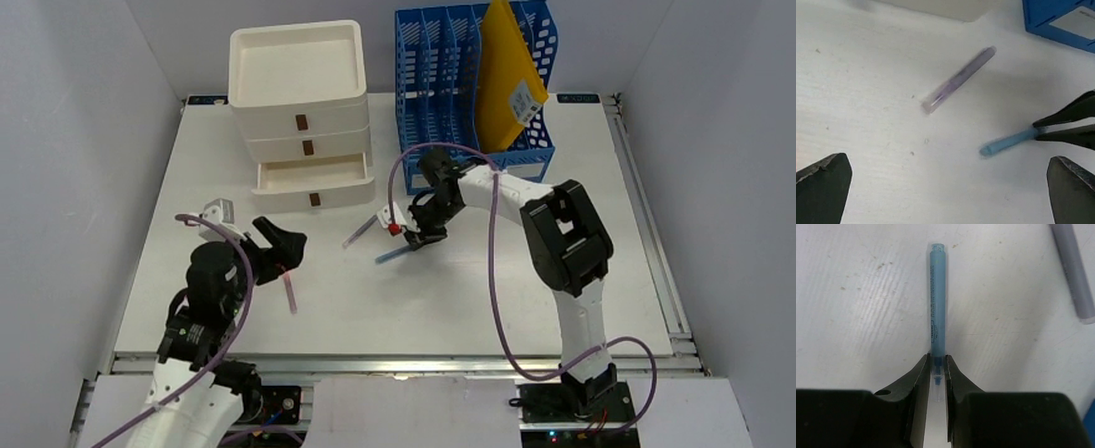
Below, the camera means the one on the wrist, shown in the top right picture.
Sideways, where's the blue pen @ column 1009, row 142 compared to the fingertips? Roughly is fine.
Right: 2 inches.

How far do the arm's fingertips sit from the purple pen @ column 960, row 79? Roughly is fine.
10 inches.

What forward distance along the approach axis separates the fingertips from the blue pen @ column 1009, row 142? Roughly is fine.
6 inches.

